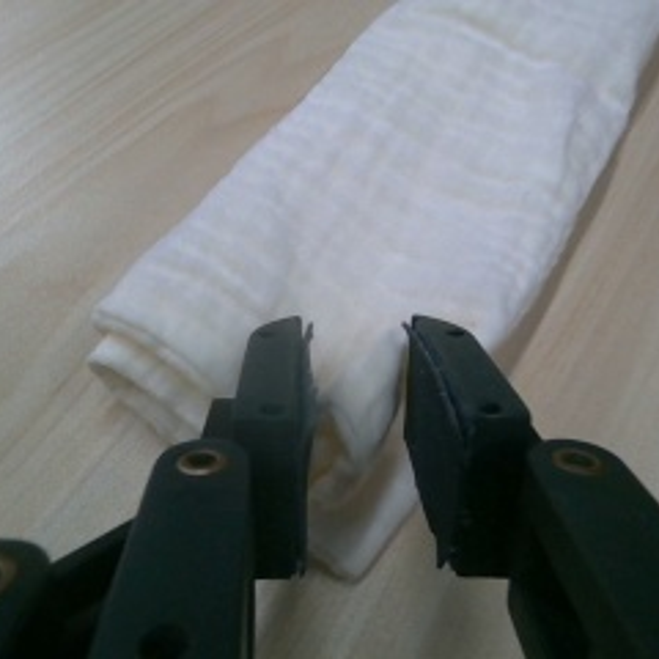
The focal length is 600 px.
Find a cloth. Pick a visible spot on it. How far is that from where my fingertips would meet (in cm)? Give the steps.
Where the fingertips would meet: pixel (350, 369), depth ≈ 11.4 cm
Cloth: pixel (394, 210), depth ≈ 14.0 cm
Forward = object depth − fingertip depth = 14.0 − 11.4 = 2.6 cm
Right of the fingertips ≈ 1.3 cm
Down from the fingertips ≈ -3.6 cm
Distance = √(forward² + right² + down²) = √(2.6² + 1.3² + (-3.6)²) = 4.6 cm
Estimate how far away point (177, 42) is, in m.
0.20
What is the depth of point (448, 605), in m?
0.11
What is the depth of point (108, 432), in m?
0.13
